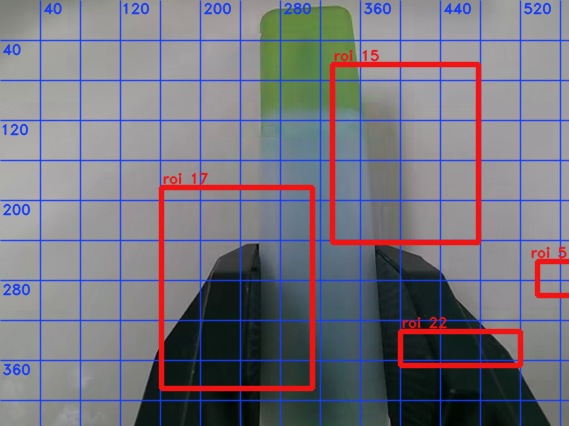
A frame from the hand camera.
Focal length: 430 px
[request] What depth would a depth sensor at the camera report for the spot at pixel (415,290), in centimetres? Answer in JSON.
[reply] {"result_cm": 6.9}
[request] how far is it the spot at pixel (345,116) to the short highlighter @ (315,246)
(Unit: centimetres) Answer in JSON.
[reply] {"result_cm": 3.1}
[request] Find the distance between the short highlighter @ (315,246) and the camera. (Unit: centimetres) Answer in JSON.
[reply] {"result_cm": 8.4}
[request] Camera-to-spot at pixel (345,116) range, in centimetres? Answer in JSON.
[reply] {"result_cm": 9.5}
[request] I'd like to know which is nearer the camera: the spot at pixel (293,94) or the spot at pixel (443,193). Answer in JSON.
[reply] {"result": "spot at pixel (293,94)"}
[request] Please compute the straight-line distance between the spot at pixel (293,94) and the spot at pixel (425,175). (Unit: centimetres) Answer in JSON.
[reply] {"result_cm": 5.5}
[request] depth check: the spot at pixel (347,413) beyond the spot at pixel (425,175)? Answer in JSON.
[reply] {"result": false}
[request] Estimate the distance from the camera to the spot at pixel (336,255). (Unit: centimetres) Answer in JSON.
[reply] {"result_cm": 8.3}
